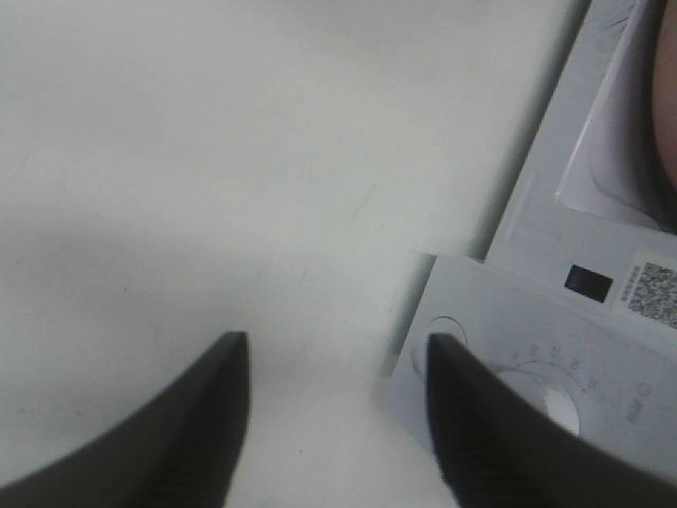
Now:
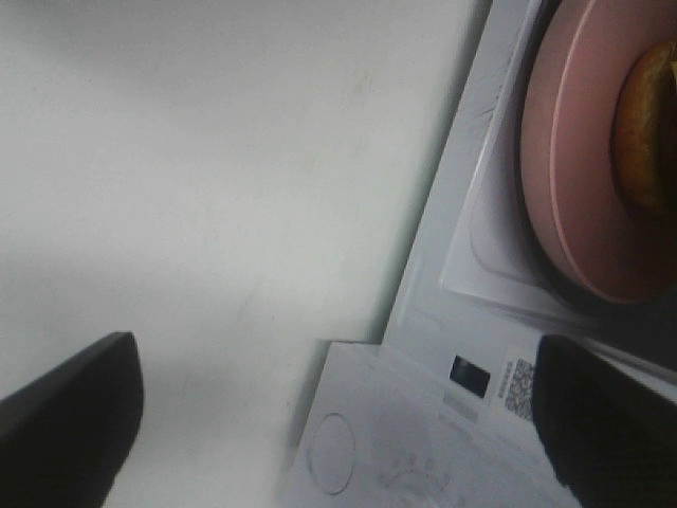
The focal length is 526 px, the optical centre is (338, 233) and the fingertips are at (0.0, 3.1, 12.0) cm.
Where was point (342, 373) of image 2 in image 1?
[450, 280]
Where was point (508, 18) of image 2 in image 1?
out of view
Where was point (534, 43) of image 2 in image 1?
out of view
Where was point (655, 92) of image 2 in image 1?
out of view
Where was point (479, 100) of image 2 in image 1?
[609, 11]
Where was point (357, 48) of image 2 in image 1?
out of view
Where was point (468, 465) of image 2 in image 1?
[598, 351]
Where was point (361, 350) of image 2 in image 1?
[471, 259]
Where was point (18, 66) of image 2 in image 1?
out of view
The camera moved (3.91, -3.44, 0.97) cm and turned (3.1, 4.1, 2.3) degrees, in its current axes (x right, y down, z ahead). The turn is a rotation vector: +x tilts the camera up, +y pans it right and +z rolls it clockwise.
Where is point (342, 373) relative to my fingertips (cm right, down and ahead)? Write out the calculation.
Same point in image 1: (450, 280)
Lens distortion: small
Without the rotation = (450, 280) rotated by (-3.1, -4.1, -2.3) degrees = (414, 304)
Parallax in x = 414 − 342 = 72 px
Pixels from centre = 414 − 338 = 76 px
Depth = (focal length × move right − pixels from centre × move ahead) / parallax = (526 × 3.91 − 76 × 0.97) / 72 = (2056.66 − 73.72) / 72 = 1982.94 / 72 = 27.5 cm
Right of the camera = (x − centre x) × depth / focal length = (342 − 338) × 27.5 / 526 = 0.2 cm
Down from the camera = (y − centre y) × depth / focal length = (373 − 233) × 27.5 / 526 = 7.3 cm
From the fingertips = (right, down, depth) − fingertips = (0.2, 7.3, 27.5) − (0.0, 3.1, 12.0) = (0.2, 4.2, 15.5) cm
If I closed now, would that point be between the fingertips? no
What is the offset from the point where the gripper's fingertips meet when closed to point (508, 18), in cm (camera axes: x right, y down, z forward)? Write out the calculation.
Same point in image 1: out of view, so can't triangulate
Depth by eye ≈ 27.6 cm
Right of the camera ≈ 8.8 cm
Down from the camera ≈ -11.1 cm
From the fingertips = (right, down, depth) − fingertips = (8.8, -11.1, 27.6) − (0.0, 3.1, 12.0) = (8.8, -14.2, 15.6) cm
If I closed now, would that point be between the fingertips? no
